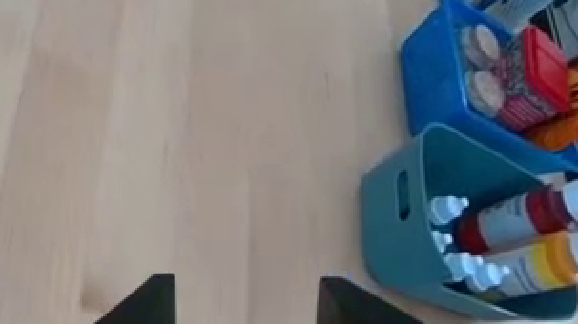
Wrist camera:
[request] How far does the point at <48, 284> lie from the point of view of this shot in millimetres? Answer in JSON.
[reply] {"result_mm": 263}
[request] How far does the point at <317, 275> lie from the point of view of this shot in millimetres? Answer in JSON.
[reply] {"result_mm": 376}
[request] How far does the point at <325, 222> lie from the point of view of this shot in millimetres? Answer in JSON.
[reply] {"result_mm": 399}
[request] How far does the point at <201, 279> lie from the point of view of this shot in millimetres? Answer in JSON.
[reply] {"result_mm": 320}
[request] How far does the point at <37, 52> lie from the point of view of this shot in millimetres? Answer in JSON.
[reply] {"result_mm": 307}
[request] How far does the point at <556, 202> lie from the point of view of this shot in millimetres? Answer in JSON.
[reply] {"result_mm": 434}
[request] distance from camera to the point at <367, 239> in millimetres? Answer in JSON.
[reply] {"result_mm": 406}
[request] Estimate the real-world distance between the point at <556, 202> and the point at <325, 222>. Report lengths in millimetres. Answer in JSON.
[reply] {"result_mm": 155}
